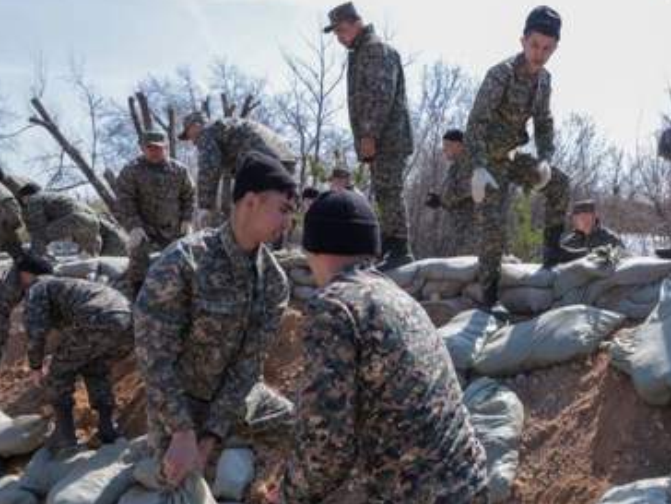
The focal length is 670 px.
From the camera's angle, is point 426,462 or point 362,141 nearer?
point 426,462

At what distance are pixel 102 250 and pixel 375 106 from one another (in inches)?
239

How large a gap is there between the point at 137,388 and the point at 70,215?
3.96m

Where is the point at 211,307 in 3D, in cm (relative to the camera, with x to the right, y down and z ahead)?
(-48, 23, 277)

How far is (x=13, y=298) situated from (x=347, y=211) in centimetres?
423

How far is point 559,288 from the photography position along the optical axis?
13.4 feet

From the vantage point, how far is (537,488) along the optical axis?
278cm

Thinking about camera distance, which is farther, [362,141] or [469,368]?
[362,141]

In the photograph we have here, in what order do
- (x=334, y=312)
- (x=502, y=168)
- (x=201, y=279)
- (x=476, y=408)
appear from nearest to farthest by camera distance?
(x=334, y=312)
(x=201, y=279)
(x=476, y=408)
(x=502, y=168)

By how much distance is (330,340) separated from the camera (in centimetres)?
177

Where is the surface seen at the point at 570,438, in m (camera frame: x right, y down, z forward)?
(1.09, 0.86, 2.91)

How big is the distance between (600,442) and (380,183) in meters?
2.84

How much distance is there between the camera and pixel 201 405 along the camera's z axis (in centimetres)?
291

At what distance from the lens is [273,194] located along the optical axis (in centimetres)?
259

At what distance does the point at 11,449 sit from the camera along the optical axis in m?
4.72

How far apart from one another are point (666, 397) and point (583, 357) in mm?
796

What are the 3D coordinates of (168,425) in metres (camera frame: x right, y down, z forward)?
(-0.61, 0.65, 2.57)

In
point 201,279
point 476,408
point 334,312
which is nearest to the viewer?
point 334,312

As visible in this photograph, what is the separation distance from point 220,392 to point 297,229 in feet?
31.4

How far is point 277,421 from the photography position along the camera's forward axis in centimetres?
329

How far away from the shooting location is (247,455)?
3.69 metres

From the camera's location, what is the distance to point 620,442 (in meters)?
2.68
